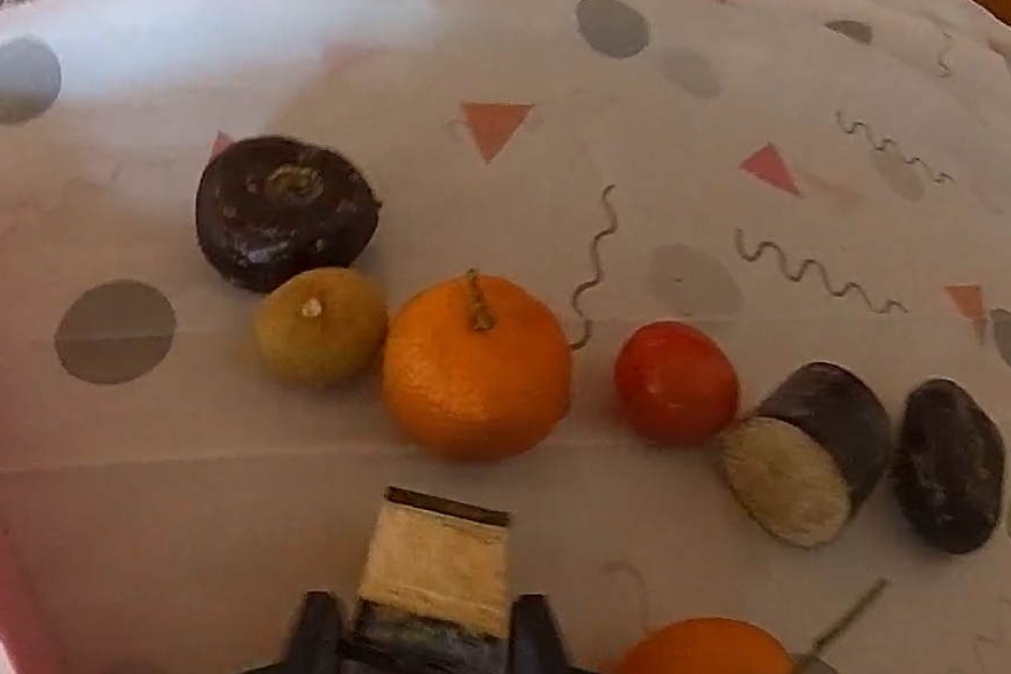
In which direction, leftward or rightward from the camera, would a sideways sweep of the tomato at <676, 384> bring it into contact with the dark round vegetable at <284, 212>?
leftward
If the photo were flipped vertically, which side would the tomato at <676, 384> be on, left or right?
right
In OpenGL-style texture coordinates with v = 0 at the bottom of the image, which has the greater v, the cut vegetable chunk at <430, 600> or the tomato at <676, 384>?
the tomato
